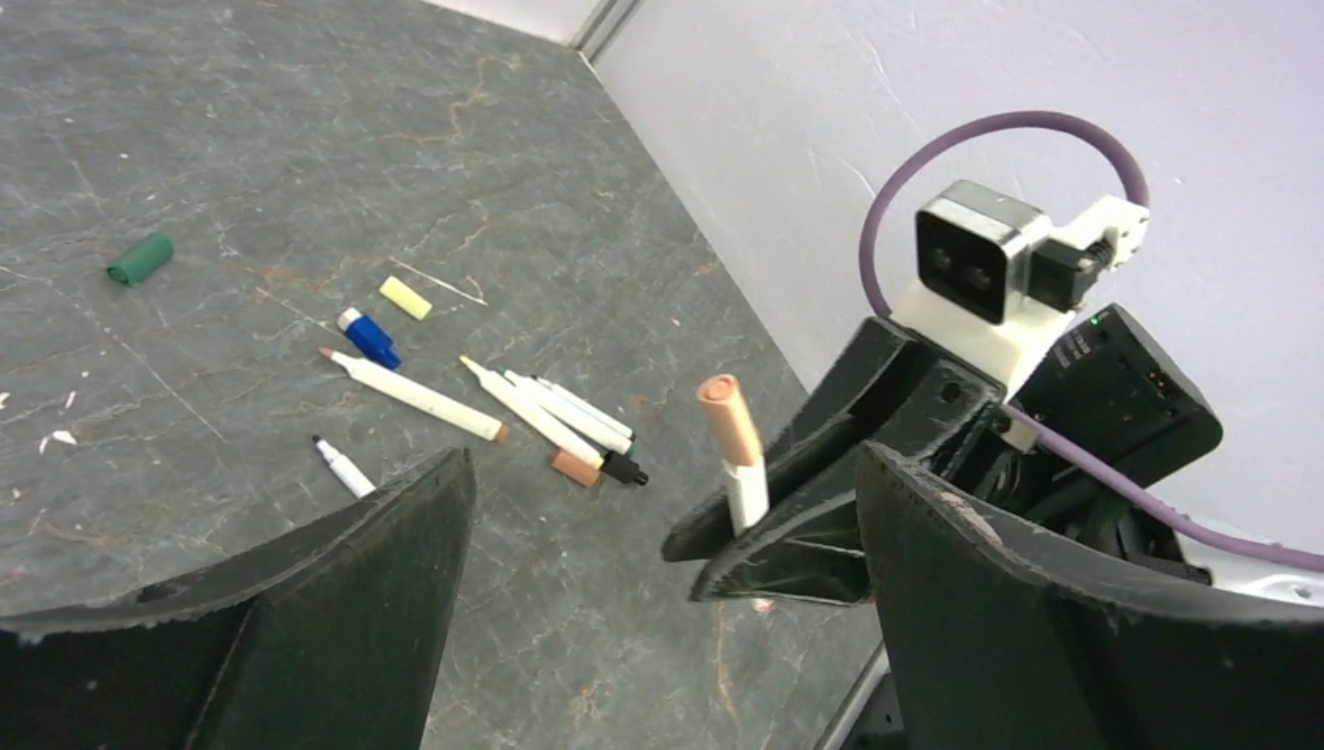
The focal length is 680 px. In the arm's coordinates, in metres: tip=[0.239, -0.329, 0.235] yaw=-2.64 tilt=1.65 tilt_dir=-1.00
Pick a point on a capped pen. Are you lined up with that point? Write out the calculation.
Capped pen: pixel (747, 488)
Spot straight below the gripper: (312, 728)
Error right in the image ≈ 0.059 m
Error up in the image ≈ 0.036 m
Image right, in the arm's axes = (cos(yaw), sin(yaw)) = (cos(-2.64), sin(-2.64)) = (-0.877, -0.481)
Image up, in the arm's axes = (-sin(yaw), cos(yaw)) = (0.481, -0.877)
Move = error right · image right + error up · image up = 0.059 · (-0.877, -0.481) + 0.036 · (0.481, -0.877) = (-0.034, -0.060) m
Goal = tip + move = (0.239, -0.329) + (-0.034, -0.060) = (0.205, -0.389) m
Length of the move = √((-0.034)² + (-0.060)²) = 0.069 m
Lined up (within 0.02 m)? 0.069 ≥ 0.02, so no
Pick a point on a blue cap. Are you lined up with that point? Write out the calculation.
Blue cap: pixel (369, 338)
Spot straight below the gripper: (312, 728)
Error right in the image ≈ -0.044 m, ignoring height (the point only appears right of the landing spot because of the viewpoint)
Error up in the image ≈ 0.188 m
Image right, in the arm's axes = (cos(yaw), sin(yaw)) = (cos(-2.64), sin(-2.64)) = (-0.877, -0.481)
Image up, in the arm's axes = (-sin(yaw), cos(yaw)) = (0.481, -0.877)
Move = error right · image right + error up · image up = -0.044 · (-0.877, -0.481) + 0.188 · (0.481, -0.877) = (0.129, -0.144) m
Goal = tip + move = (0.239, -0.329) + (0.129, -0.144) = (0.368, -0.473) m
Length of the move = √(0.129² + (-0.144)²) = 0.193 m
Lined up (within 0.02 m)? 0.193 ≥ 0.02, so no
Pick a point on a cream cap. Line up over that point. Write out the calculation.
Cream cap: pixel (406, 297)
Spot straight below the gripper: (312, 728)
Error right in the image ≈ -0.034 m, ignoring height (the point only appears right of the landing spot because of the viewpoint)
Error up in the image ≈ 0.233 m
Image right, in the arm's axes = (cos(yaw), sin(yaw)) = (cos(-2.64), sin(-2.64)) = (-0.877, -0.481)
Image up, in the arm's axes = (-sin(yaw), cos(yaw)) = (0.481, -0.877)
Move = error right · image right + error up · image up = -0.034 · (-0.877, -0.481) + 0.233 · (0.481, -0.877) = (0.142, -0.188) m
Goal = tip + move = (0.239, -0.329) + (0.142, -0.188) = (0.381, -0.517) m
Length of the move = √(0.142² + (-0.188)²) = 0.236 m
Lined up to begin with (within 0.02 m)? 0.236 ≥ 0.02, so no
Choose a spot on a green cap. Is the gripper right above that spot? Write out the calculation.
Green cap: pixel (141, 258)
Spot straight below the gripper: (312, 728)
Error right in the image ≈ -0.149 m
Error up in the image ≈ 0.172 m
Image right, in the arm's axes = (cos(yaw), sin(yaw)) = (cos(-2.64), sin(-2.64)) = (-0.877, -0.481)
Image up, in the arm's axes = (-sin(yaw), cos(yaw)) = (0.481, -0.877)
Move = error right · image right + error up · image up = -0.149 · (-0.877, -0.481) + 0.172 · (0.481, -0.877) = (0.213, -0.079) m
Goal = tip + move = (0.239, -0.329) + (0.213, -0.079) = (0.452, -0.408) m
Length of the move = √(0.213² + (-0.079)²) = 0.227 m
Lined up (within 0.02 m)? 0.227 ≥ 0.02, so no
